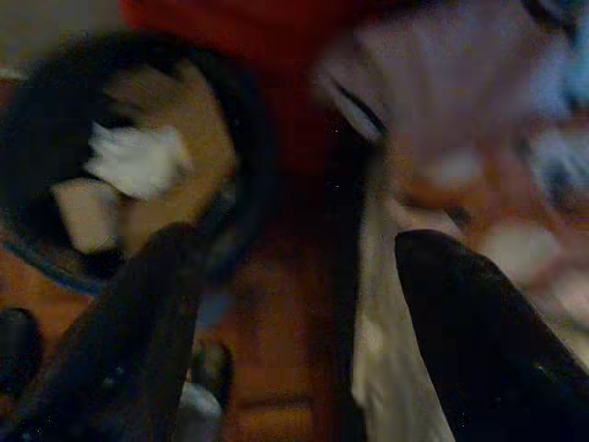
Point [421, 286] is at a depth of 3.4 in.
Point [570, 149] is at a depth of 9.4 in.
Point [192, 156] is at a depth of 19.7 in.
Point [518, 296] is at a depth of 2.7 in.
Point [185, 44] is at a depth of 17.0 in.
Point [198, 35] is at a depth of 16.3 in.
